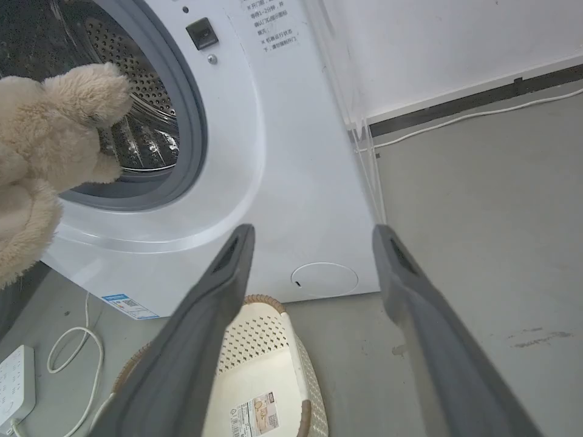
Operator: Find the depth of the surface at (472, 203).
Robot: 0.633 meters
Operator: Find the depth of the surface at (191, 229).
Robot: 0.497 meters
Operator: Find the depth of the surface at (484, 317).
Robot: 0.474 meters
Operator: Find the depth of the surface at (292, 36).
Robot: 0.276 meters
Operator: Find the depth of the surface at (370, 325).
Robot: 0.547 meters
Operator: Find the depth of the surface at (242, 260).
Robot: 0.102 meters
